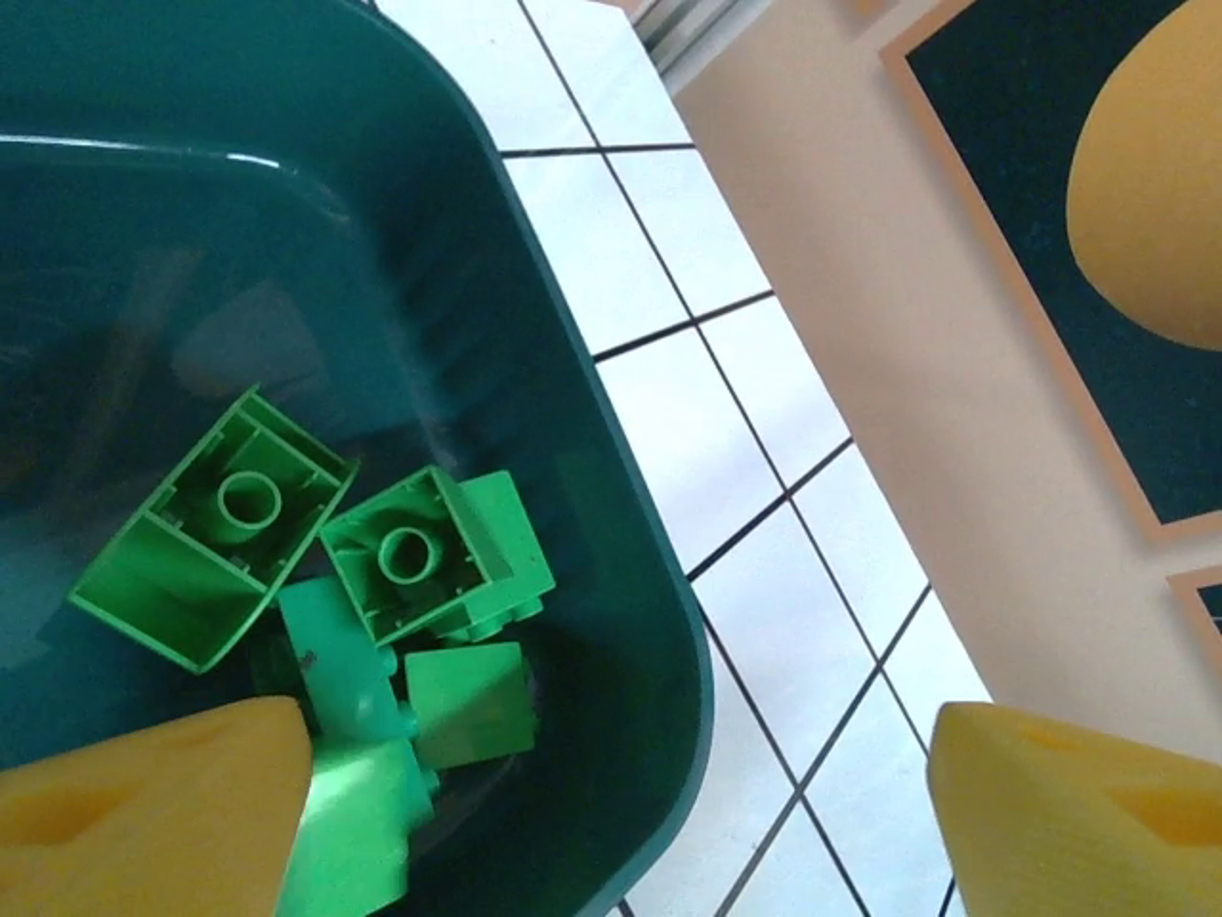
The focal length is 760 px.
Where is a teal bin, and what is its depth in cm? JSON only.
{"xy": [256, 191], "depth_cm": 23.6}
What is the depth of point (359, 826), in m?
0.160
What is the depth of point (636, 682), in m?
0.217
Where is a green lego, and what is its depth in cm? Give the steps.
Location: (205, 553)
Edges: (135, 639), (299, 430)
Size in the image = sqrt((299 - 135)^2 + (639 - 430)^2) = 266 px
Physical size ≈ 5.7 cm
Depth = focal length * physical size / size in the image = 760 * 5.7 / 266 = 16.3 cm
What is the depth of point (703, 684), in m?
0.204
